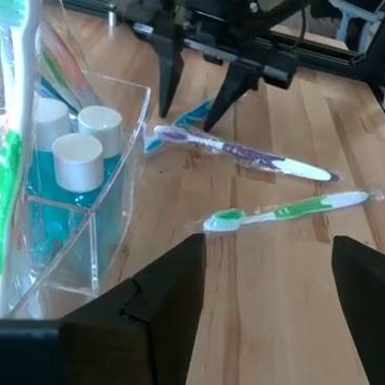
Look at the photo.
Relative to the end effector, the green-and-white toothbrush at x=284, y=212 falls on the right.
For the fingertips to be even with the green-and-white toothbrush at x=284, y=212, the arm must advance 0.18 m.
